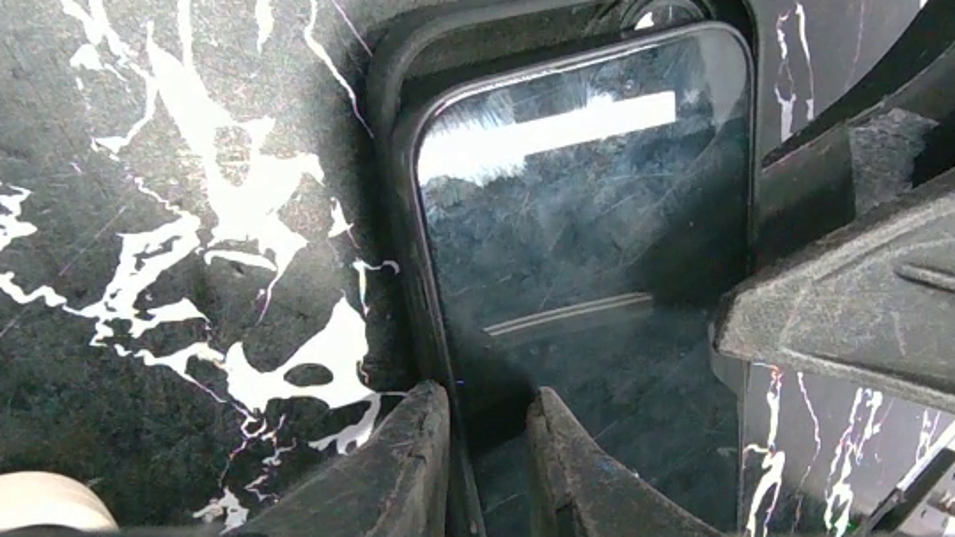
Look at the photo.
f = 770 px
(1) Side of the black phone with respect to the end effector: left or right? Answer in a sentence.
Solution: Pretty sure it's right.
(2) Along the line the hand is pointing, how far ahead of the fingertips does the black phone lie? Tell me briefly.
Solution: About 2.5 cm.
